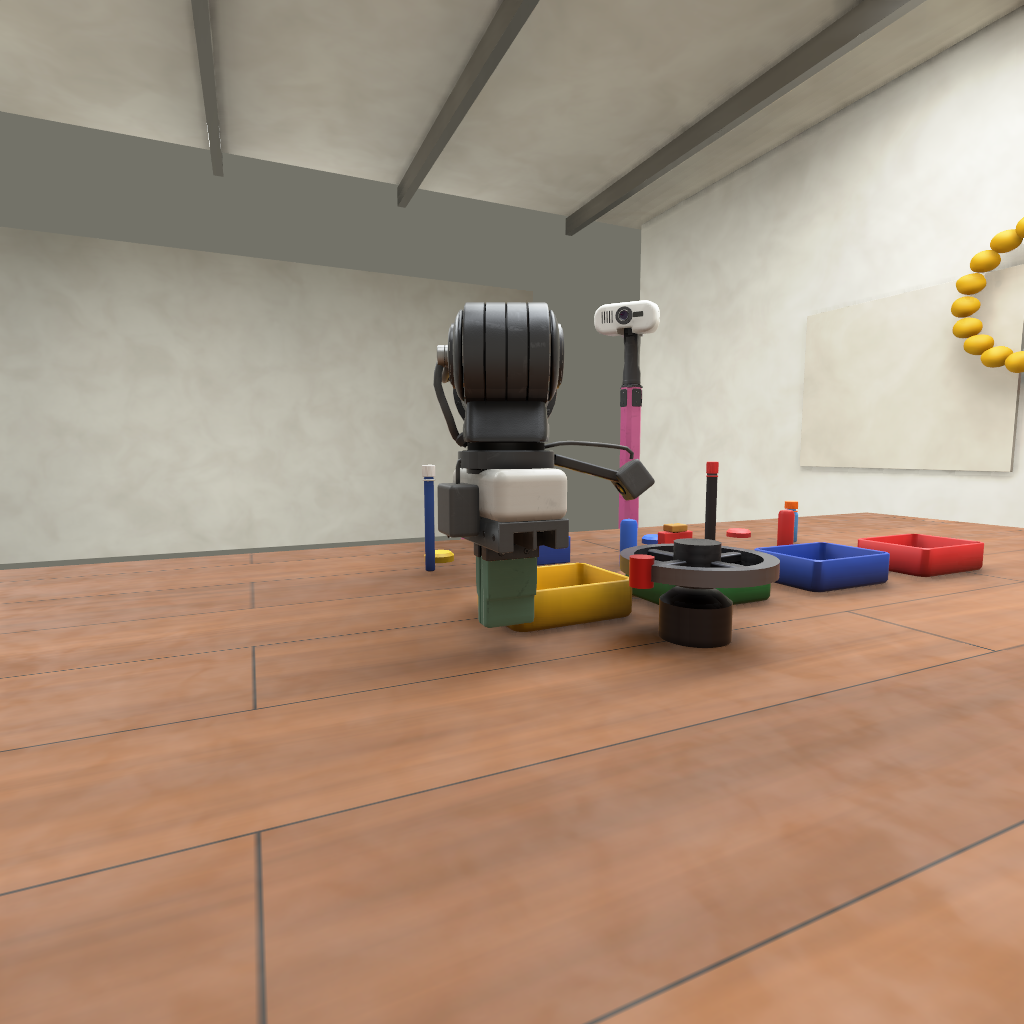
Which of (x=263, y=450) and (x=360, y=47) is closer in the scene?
(x=360, y=47)

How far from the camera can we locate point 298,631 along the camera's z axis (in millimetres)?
485

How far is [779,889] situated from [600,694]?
6.48 inches

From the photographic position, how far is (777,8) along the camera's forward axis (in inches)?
99.66

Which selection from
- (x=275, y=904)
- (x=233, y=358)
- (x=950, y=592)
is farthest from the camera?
(x=233, y=358)

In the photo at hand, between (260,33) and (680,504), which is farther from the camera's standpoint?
(680,504)

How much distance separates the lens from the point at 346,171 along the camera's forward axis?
4.004m

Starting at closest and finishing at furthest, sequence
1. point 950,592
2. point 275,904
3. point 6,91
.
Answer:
point 275,904, point 950,592, point 6,91

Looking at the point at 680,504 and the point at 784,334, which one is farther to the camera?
the point at 680,504

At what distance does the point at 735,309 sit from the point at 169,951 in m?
4.482

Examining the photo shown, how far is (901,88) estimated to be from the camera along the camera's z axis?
9.786 ft

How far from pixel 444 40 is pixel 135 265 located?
4.131 m

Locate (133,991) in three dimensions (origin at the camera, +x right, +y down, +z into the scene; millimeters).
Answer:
(-105, 133, 162)

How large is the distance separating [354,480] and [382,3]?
4447mm

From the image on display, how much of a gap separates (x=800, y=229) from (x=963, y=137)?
0.892 m

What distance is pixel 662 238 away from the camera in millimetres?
4714

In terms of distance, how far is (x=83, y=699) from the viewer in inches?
13.89

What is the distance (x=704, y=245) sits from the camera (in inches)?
168.99

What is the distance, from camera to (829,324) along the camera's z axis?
11.104ft

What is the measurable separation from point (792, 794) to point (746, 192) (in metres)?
4.543

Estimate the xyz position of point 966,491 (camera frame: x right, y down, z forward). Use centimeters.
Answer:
(217.1, -9.8, 279.3)

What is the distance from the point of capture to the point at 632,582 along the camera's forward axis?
0.429 meters

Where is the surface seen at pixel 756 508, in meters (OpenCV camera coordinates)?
(1.655, -0.024, 3.958)
